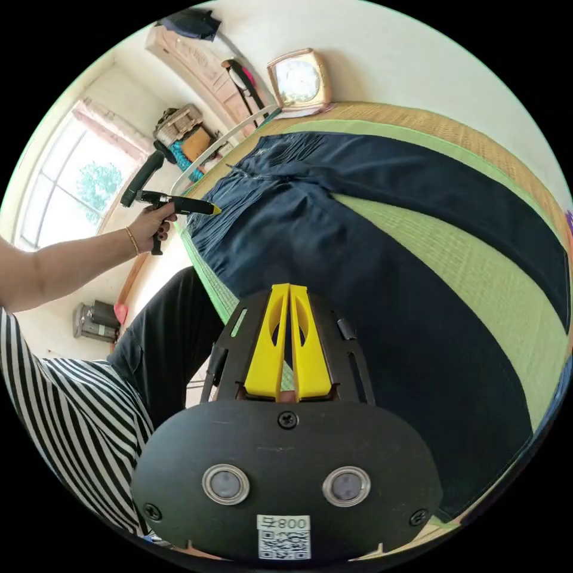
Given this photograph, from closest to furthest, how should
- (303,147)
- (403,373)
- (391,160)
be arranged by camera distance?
(403,373) → (391,160) → (303,147)

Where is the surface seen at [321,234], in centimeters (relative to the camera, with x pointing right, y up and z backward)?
(5.3, 9.3, -26.5)

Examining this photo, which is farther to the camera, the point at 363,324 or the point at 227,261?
the point at 227,261

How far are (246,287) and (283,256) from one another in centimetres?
8.5

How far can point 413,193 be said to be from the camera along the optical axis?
222mm

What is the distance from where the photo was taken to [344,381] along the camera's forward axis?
6.1 cm

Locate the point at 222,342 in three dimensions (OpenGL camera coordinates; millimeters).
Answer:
(-32, -25, -75)

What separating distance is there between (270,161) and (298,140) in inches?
5.26

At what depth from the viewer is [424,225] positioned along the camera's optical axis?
0.667 feet

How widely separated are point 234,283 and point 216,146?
83.1cm

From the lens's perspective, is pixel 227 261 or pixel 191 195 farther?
pixel 191 195

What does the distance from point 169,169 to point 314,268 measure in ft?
10.289

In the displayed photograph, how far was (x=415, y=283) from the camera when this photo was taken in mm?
183

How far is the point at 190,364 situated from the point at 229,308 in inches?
7.62

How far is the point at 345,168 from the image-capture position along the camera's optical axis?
29.8 centimetres

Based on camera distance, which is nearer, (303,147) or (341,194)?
(341,194)

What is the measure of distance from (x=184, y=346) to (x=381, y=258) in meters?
0.417

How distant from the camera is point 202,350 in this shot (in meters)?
0.367

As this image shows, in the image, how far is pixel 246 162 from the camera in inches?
18.81

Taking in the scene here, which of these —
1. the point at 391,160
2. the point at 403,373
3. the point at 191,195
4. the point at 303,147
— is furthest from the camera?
the point at 191,195

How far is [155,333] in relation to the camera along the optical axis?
0.289 m

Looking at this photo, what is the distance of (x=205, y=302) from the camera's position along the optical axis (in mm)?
372

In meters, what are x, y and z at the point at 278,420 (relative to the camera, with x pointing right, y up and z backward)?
(-0.004, -0.042, -0.045)
